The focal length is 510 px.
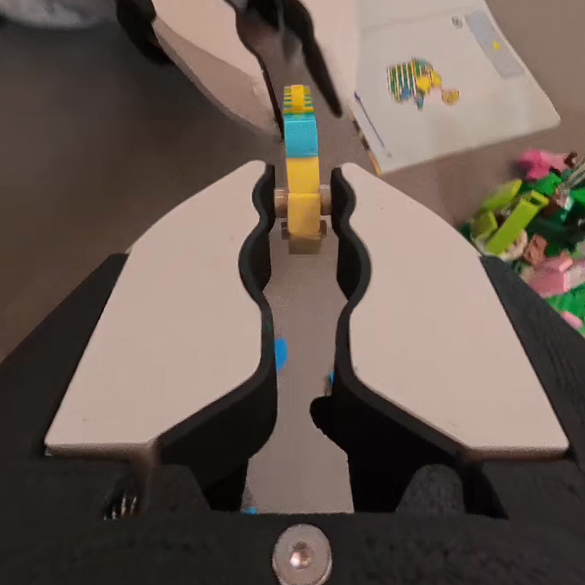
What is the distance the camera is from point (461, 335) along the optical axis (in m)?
0.08

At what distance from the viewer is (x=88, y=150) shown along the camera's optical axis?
0.26 meters

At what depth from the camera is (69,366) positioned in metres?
0.08

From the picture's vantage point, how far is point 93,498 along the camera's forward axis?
6.4 centimetres

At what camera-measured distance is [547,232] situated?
0.23 meters

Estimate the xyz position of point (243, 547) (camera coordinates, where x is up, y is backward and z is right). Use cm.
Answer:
(-2.4, -5.6, -0.5)

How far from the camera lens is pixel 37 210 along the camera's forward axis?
0.24 m

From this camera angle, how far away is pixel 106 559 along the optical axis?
56mm

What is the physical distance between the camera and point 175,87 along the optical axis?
0.27 meters

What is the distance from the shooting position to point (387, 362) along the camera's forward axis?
0.08 metres
